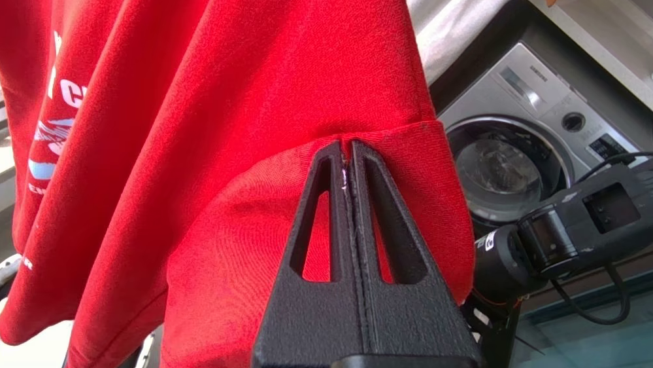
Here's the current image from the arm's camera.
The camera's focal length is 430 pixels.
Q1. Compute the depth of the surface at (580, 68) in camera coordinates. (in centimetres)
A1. 140.5 cm

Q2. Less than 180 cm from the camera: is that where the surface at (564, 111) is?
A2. yes

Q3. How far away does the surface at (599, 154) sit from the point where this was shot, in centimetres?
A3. 138.7 cm

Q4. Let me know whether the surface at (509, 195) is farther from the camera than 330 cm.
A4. no

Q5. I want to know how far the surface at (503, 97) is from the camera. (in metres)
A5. 1.441 m

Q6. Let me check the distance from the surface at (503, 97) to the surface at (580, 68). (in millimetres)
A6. 253 mm

